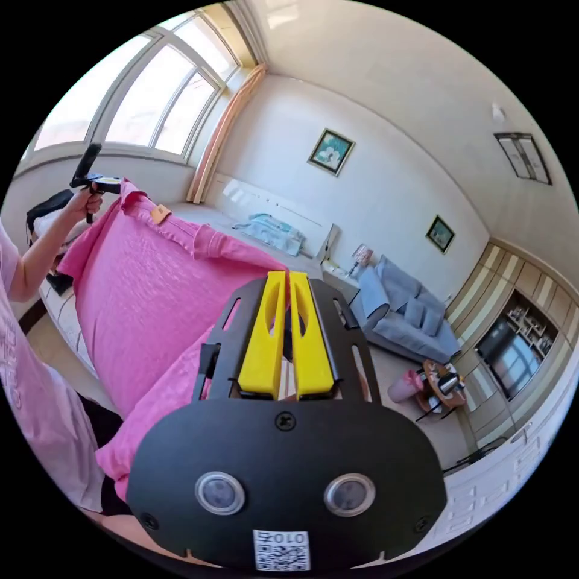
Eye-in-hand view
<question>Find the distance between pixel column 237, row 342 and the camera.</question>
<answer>About 0.07 m.</answer>
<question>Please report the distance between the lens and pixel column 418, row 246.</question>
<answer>It's roughly 2.21 m from the lens.</answer>
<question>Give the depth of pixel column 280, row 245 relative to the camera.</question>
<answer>About 1.93 m from the camera.</answer>
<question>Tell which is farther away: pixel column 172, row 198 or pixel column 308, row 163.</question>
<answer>The farther one is pixel column 308, row 163.</answer>
